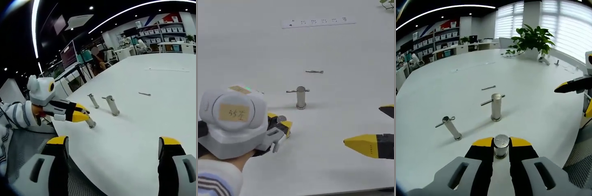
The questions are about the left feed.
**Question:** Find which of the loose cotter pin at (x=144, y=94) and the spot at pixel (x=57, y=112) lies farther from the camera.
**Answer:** loose cotter pin at (x=144, y=94)

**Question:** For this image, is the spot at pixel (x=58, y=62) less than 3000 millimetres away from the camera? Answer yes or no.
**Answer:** No.

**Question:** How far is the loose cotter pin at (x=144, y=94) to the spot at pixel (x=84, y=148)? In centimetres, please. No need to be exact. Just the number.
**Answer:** 27

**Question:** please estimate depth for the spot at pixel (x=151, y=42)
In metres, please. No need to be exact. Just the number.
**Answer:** 3.49

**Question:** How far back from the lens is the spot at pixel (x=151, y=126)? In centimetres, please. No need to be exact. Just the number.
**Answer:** 17

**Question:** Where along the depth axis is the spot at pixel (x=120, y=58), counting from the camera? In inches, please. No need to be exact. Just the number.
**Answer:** 128

